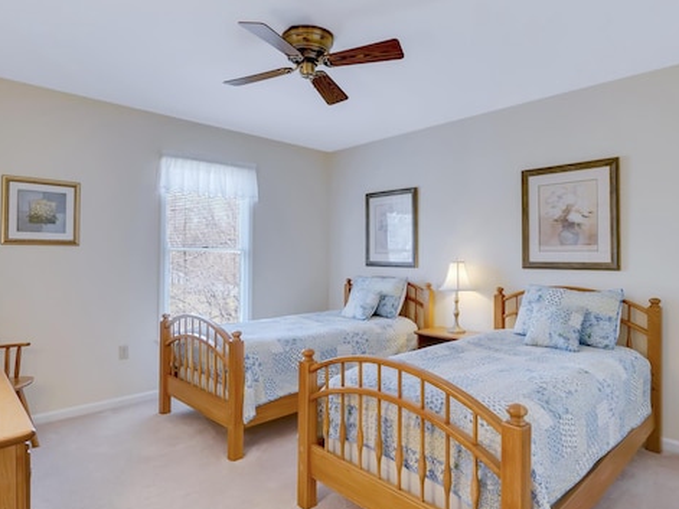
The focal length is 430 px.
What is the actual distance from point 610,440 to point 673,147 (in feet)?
6.52

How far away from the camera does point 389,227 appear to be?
454cm

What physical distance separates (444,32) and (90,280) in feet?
10.4

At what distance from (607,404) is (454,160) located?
2507mm

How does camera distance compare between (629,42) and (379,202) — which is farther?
(379,202)

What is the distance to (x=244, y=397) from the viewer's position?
8.78 ft

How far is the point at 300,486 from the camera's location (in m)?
2.17

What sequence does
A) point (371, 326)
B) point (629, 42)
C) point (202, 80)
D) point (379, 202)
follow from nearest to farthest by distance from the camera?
point (629, 42), point (202, 80), point (371, 326), point (379, 202)

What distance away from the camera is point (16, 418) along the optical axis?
1101 millimetres

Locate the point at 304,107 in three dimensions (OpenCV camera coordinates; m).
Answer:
(-0.29, -1.23, 3.64)

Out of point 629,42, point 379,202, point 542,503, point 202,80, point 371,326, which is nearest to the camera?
point 542,503

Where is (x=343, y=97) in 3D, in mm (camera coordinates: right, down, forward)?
(25, -984, 2717)

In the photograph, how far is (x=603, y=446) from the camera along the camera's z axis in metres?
1.99

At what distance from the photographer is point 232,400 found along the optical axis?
8.72 feet

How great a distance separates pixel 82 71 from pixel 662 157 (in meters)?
3.96

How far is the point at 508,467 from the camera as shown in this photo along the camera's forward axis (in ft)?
4.55

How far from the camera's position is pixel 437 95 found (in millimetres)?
3392

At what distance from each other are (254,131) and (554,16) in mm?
2877

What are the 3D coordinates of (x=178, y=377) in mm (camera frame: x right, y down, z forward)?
(-1256, 953, 3317)

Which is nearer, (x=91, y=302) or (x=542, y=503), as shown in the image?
(x=542, y=503)

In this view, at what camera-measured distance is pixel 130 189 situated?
3.67 metres

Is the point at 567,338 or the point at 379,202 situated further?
the point at 379,202

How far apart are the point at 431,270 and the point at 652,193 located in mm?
1842
